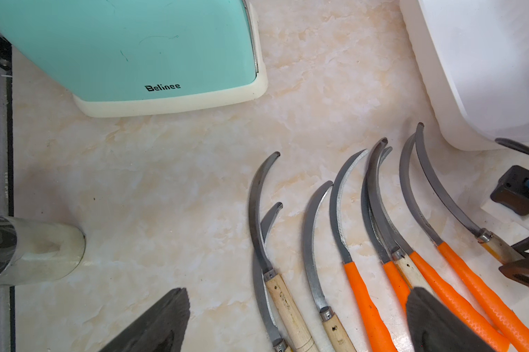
Work out how far the gripper fingertips are from the wooden handle located at (304,346).
(A) 8.7 inches (B) 19.0 inches
A

Could you tell me how far to the left or right the mint toaster is from the fingers?
(A) right: 6.2 inches (B) left: 6.2 inches
B

Question for the scene: gripper goes 6 inches ahead in its facing direction — is the orange handle located at (523,338) still beyond it?
(A) Yes (B) No
B

Please give the horizontal and the vertical move that line up the jaws with the orange handle located at (523,338).
(A) right: 11.2 inches; down: 8.6 inches (B) left: 11.2 inches; down: 8.6 inches (C) right: 11.2 inches; up: 8.6 inches (D) left: 11.2 inches; up: 8.6 inches
A

Would moving the gripper 4.9 inches in its pointing direction leave it still before the mint toaster?
(A) Yes (B) No
A

